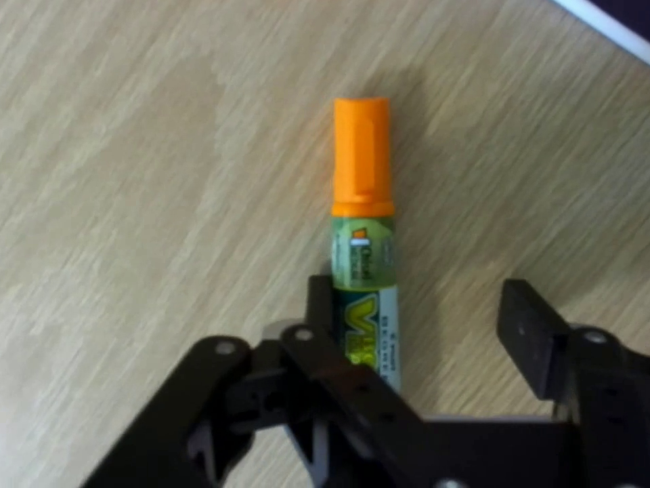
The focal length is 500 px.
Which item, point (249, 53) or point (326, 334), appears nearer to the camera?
point (326, 334)

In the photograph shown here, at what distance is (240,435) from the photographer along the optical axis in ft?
0.381

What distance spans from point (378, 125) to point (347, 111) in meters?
0.011

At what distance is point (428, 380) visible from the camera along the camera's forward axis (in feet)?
0.585

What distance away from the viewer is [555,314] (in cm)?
13.6

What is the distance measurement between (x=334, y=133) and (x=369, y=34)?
3.3 centimetres

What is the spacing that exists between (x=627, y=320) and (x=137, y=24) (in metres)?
0.194

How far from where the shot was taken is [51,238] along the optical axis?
167 millimetres

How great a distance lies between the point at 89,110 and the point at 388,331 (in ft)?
0.393

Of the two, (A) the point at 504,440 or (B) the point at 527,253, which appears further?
(B) the point at 527,253

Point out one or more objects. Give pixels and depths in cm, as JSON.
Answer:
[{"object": "marker", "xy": [362, 204], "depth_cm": 15.6}]

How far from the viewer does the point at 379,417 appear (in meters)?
0.086

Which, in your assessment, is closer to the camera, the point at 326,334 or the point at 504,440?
the point at 504,440

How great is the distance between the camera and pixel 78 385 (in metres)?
0.176

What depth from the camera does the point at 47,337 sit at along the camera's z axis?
0.566 ft

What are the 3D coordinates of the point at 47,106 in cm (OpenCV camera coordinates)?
(-8.8, -4.4, 16.0)

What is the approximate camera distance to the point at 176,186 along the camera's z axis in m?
0.165

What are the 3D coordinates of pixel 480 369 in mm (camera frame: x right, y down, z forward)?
(56, 45, 178)
